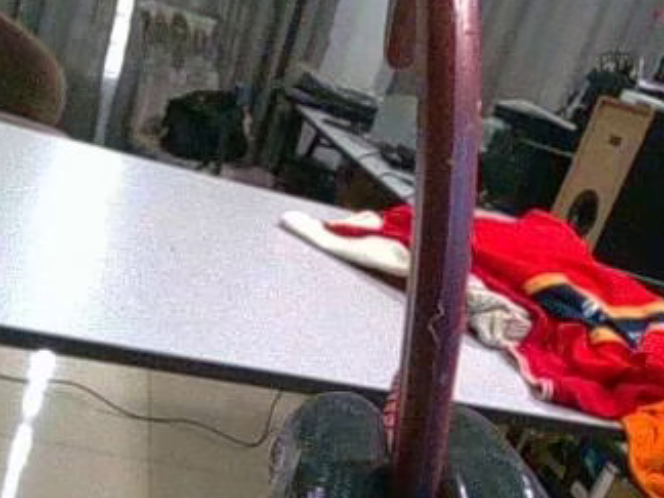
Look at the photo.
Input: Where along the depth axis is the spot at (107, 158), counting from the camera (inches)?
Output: 48.5in
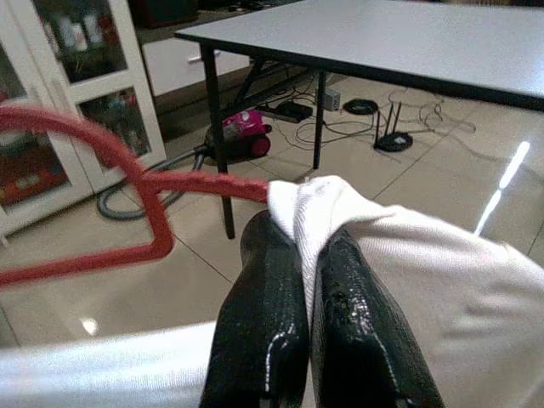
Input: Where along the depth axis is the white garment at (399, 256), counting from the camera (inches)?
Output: 4.4in
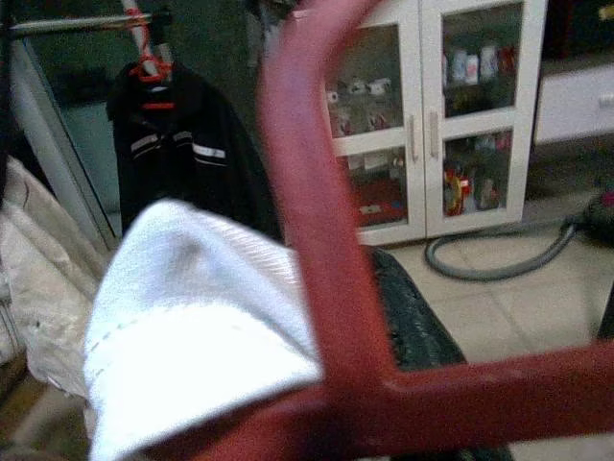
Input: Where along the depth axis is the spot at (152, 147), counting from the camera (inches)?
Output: 30.6in
